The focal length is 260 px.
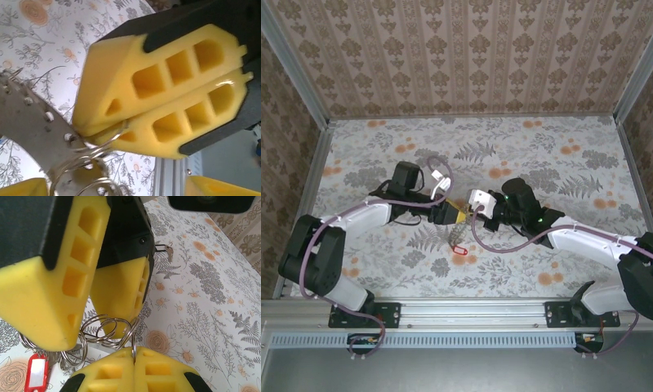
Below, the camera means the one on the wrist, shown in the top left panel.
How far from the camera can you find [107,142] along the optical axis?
8.8 centimetres

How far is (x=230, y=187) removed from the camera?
0.266ft

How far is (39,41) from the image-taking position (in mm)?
298

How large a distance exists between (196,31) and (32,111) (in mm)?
64

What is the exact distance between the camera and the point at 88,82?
95mm

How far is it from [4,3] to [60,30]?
7.8cm

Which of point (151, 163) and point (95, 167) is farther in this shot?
point (151, 163)

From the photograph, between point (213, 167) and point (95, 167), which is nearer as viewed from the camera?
point (95, 167)

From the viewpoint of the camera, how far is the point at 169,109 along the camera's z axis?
0.305ft

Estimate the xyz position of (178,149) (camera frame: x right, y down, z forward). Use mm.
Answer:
(18, 19, 98)

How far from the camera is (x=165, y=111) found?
93 millimetres

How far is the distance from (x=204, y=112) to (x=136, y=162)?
0.260 metres

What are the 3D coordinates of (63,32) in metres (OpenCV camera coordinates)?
(-0.090, -0.088, 0.340)

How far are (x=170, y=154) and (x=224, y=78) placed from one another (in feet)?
0.113

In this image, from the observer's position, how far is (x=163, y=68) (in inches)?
3.44

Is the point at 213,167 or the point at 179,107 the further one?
the point at 213,167

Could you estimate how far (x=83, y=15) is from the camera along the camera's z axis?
1.297 ft

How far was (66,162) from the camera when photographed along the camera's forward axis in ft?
0.296

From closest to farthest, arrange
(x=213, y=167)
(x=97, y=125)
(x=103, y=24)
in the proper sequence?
(x=97, y=125), (x=103, y=24), (x=213, y=167)

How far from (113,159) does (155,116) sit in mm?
234

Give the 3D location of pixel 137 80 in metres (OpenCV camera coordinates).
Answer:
(0.002, -0.006, 0.094)

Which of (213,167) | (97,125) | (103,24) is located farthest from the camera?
(213,167)
